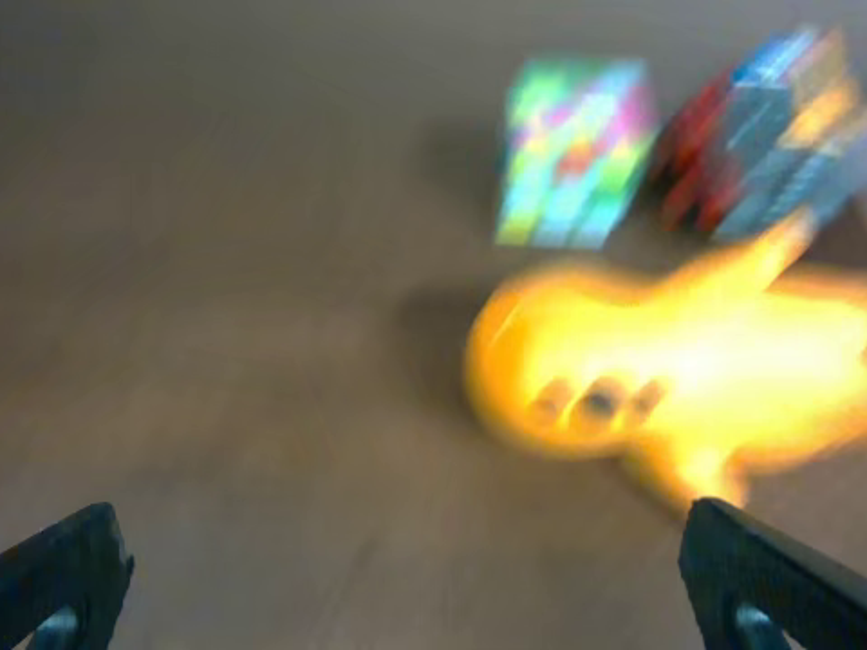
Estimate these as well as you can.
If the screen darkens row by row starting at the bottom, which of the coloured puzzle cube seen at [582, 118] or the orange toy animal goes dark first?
The orange toy animal.
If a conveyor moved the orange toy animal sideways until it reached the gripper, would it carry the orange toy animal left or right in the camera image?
Left.
